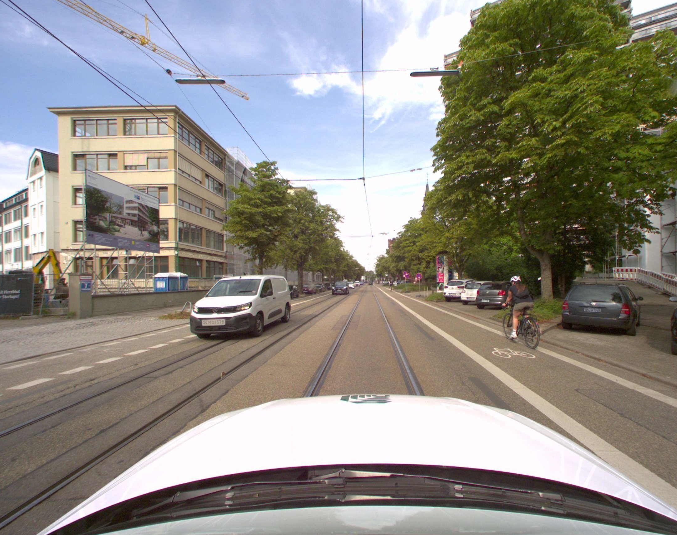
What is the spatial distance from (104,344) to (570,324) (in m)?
13.6

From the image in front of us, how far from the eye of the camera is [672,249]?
66.1 ft

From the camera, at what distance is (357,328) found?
9.76m

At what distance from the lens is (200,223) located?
40.8m

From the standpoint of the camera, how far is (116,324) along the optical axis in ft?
42.2

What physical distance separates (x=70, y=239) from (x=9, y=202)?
5086 cm

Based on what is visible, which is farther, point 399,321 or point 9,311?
point 9,311

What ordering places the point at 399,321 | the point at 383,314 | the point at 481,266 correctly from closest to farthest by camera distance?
the point at 399,321, the point at 383,314, the point at 481,266

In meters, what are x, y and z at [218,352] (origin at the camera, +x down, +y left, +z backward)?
(1.87, 2.63, -6.83)

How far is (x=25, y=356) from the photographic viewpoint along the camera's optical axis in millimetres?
7411

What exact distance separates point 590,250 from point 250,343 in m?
19.1

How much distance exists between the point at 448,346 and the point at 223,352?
16.8 ft

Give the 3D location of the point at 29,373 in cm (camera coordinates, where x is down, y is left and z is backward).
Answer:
(188, 547, -575)

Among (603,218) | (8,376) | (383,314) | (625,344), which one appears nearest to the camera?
(8,376)

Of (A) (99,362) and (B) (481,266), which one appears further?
(B) (481,266)

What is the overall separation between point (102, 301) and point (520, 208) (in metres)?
20.1

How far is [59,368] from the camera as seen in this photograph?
6.05 metres

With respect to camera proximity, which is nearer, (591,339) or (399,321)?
(591,339)

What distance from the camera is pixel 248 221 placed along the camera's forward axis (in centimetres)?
2228

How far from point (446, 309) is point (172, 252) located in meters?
31.3

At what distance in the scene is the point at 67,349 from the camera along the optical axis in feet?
27.2

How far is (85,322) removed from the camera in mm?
12992

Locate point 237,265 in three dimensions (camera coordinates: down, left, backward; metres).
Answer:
(-0.14, 15.25, -47.73)
